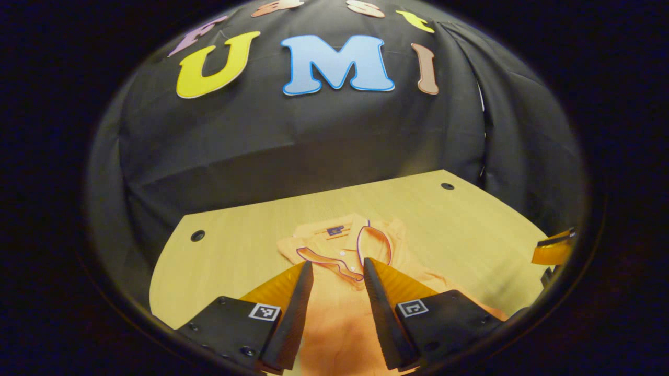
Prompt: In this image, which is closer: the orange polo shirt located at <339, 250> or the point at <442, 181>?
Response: the orange polo shirt located at <339, 250>

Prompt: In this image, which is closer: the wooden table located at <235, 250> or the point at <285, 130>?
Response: the wooden table located at <235, 250>

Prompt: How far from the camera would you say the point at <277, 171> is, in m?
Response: 0.532 meters

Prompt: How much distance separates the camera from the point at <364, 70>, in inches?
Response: 16.6 inches

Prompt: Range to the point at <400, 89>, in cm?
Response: 47.7 centimeters

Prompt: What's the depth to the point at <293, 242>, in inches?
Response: 12.8 inches

